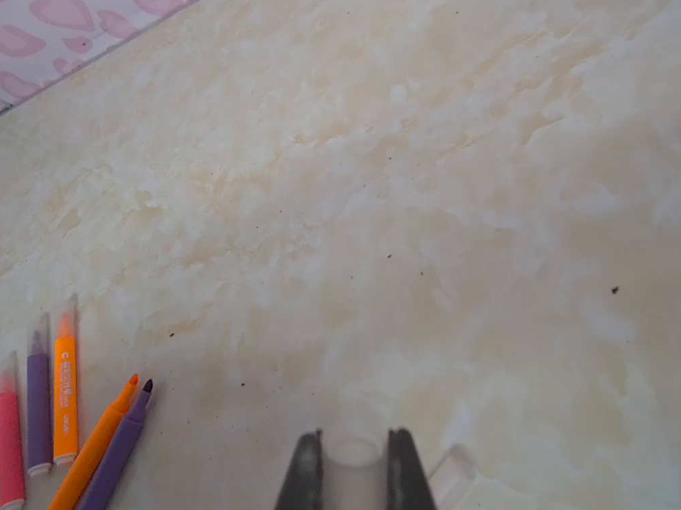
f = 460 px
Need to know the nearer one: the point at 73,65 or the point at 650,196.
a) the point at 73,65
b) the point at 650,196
b) the point at 650,196
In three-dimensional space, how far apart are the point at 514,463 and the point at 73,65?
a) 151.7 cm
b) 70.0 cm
b) 70.0 cm
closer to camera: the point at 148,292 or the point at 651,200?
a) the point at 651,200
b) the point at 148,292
a) the point at 651,200
